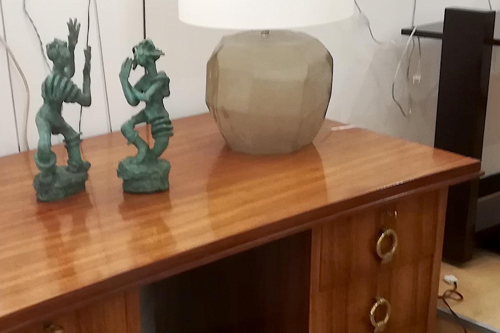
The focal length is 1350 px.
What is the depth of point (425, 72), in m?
3.405
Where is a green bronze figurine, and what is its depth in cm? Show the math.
Pixel: (56, 124)
Edges: (55, 199), (70, 20)
Size in the image = sqrt((70 - 55)^2 + (199 - 20)^2) = 180 px
True size: about 31.1 cm
Depth = focal length * true size / size in the image = 1350 * 31.1 / 180 = 233.2 cm
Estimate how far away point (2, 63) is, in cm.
265.6
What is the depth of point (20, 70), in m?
2.686
